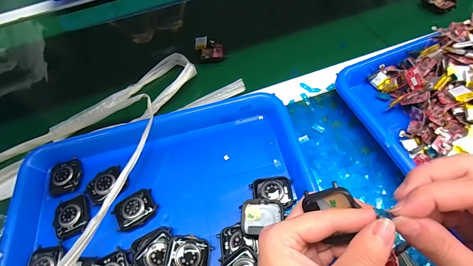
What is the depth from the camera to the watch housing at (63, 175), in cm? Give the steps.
Edge pixels: (79, 160), (51, 195)
Real size across the line of sight ≈ 5.6 cm
Size in pixels = √((79 - 51)² + (195 - 160)²) = 45 px
Focal length ≈ 270 px
Depth = focal length × real size / size in pixels = 270 × 5.6 / 45 = 33.6 cm
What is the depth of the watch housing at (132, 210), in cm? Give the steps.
Edge pixels: (116, 219), (155, 201)
Real size across the line of sight ≈ 4.8 cm
Size in pixels = √((155 - 116)² + (219 - 201)²) = 43 px
Depth = focal length × real size / size in pixels = 270 × 4.8 / 43 = 30.1 cm
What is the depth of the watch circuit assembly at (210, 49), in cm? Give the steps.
Edge pixels: (195, 49), (224, 49)
Real size across the line of sight ≈ 4.7 cm
Size in pixels = 224 - 195 = 29 px
Depth = focal length × real size / size in pixels = 270 × 4.7 / 29 = 43.8 cm
